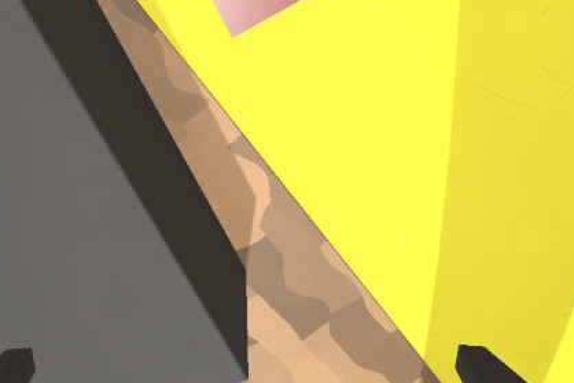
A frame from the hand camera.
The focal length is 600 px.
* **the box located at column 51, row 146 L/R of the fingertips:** left
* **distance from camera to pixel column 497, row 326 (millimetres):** 356
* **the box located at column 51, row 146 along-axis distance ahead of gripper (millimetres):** 91
